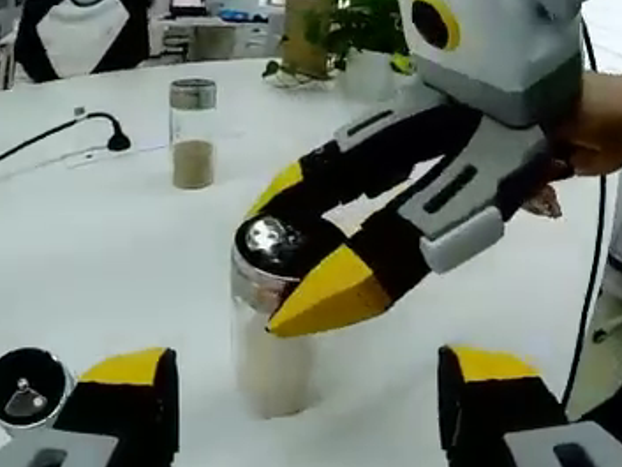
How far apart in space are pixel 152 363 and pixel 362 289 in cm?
7.4

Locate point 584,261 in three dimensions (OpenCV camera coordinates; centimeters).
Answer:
(36.1, 4.9, 39.5)

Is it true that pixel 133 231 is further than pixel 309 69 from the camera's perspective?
No

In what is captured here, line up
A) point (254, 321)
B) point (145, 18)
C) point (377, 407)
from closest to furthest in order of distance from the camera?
1. point (254, 321)
2. point (377, 407)
3. point (145, 18)

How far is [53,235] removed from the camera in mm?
311

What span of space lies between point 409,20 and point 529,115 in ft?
0.21

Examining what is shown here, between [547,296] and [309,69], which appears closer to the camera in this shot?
[547,296]

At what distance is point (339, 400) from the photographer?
229mm

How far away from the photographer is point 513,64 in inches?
4.18

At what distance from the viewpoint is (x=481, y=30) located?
0.11 metres

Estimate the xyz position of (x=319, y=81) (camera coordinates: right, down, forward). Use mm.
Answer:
(25, -432, 1000)

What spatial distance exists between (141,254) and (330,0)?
86.0 cm

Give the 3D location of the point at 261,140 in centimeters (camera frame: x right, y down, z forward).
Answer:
(-7.9, -14.9, 57.8)

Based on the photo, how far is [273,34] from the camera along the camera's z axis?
2030mm

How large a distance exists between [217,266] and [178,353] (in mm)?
100

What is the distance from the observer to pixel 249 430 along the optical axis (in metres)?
0.20

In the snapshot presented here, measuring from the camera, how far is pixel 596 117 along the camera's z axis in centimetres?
12.7

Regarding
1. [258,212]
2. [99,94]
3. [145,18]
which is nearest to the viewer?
[258,212]

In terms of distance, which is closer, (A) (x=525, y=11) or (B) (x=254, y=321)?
(A) (x=525, y=11)

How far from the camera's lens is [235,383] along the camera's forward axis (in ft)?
0.76

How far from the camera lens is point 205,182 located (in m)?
0.43

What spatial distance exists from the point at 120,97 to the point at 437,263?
0.79m

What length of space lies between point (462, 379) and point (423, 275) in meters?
0.05
